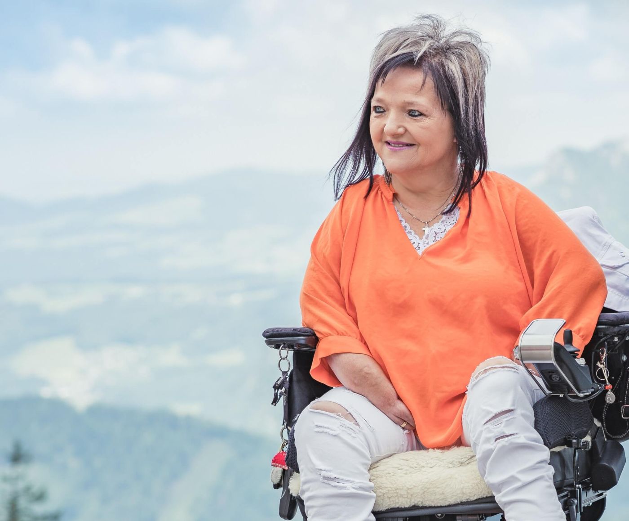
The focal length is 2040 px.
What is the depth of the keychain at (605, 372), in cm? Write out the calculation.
Opposite edges: (600, 349), (610, 404)
True size ≈ 8.7 cm
Size in the image = sqrt((610 - 600)^2 + (404 - 349)^2) = 56 px
Depth = focal length * true size / size in the image = 2040 * 8.7 / 56 = 316.9 cm
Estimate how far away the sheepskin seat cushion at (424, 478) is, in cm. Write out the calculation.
Opposite edges: (373, 505), (492, 494)
True size ≈ 17.9 cm
Size in the image = sqrt((492 - 373)^2 + (505 - 494)^2) = 120 px
Depth = focal length * true size / size in the image = 2040 * 17.9 / 120 = 304.3 cm
